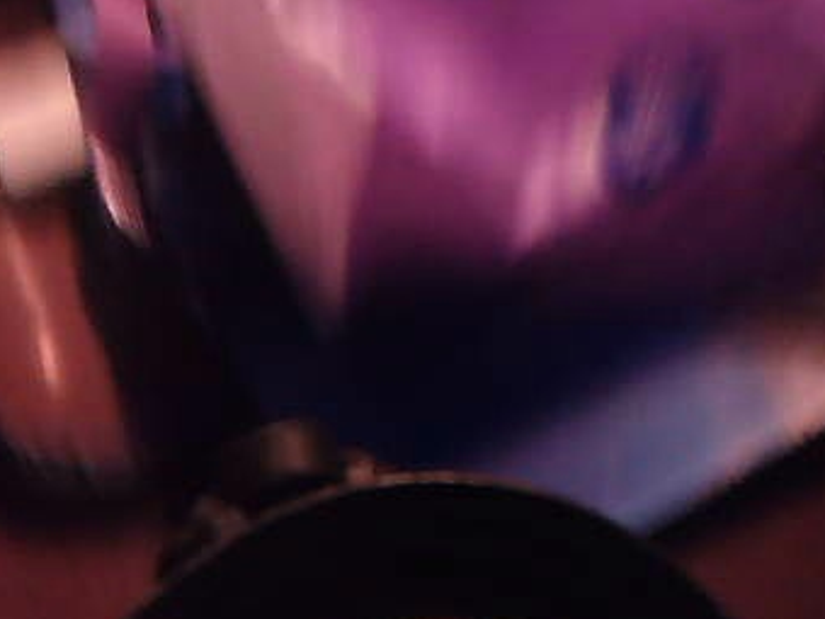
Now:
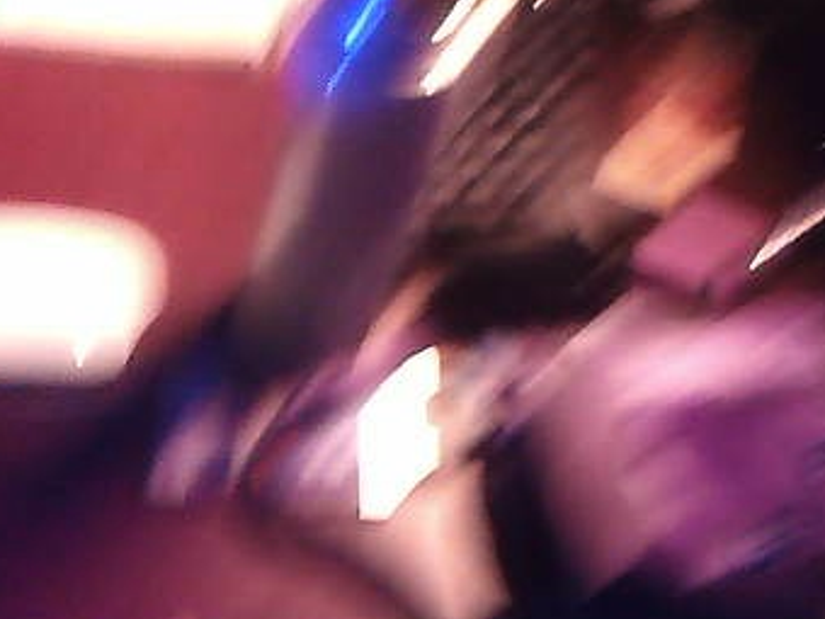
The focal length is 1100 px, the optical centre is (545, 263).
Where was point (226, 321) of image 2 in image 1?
out of view
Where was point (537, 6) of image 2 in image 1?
out of view
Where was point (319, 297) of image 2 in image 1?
out of view
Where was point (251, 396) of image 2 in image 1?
out of view
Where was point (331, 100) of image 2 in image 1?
out of view
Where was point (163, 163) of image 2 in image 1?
out of view
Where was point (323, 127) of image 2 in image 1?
out of view
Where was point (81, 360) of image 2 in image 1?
out of view
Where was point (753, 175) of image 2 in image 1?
out of view
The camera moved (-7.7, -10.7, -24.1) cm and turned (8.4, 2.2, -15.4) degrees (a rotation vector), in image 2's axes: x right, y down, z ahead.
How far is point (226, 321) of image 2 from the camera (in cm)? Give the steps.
In image 1: out of view, so can't triangulate
Depth by eye ~ 52.1 cm
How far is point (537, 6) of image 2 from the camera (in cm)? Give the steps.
In image 1: out of view, so can't triangulate
Depth by eye ~ 72.0 cm
